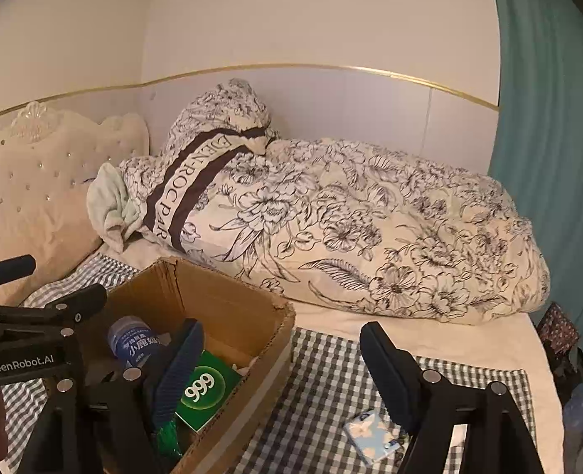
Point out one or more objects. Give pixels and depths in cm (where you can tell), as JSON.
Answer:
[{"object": "teal curtain", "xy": [566, 142]}, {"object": "small blue-and-white packet", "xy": [370, 435], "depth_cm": 25.0}]

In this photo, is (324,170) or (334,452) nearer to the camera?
(334,452)

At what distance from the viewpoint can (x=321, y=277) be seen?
46.7 centimetres

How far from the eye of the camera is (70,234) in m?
0.521

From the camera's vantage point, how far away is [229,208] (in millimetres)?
504

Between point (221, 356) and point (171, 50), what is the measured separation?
168.3 cm

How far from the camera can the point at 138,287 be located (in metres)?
0.321

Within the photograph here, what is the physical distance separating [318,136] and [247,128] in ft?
1.545

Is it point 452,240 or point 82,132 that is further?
point 82,132

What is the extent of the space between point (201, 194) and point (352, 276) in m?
0.347

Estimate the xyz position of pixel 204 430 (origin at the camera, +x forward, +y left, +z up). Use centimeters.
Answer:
(14.7, 6.6, -14.7)

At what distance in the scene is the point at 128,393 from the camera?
0.061m

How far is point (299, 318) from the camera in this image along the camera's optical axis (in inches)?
18.54

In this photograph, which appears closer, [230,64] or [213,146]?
[213,146]

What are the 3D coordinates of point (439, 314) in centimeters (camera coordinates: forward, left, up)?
(44.6, -30.5, -15.1)

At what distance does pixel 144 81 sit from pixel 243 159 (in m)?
1.442

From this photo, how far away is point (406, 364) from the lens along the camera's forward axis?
0.085 metres

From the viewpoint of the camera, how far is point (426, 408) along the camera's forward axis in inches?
2.41
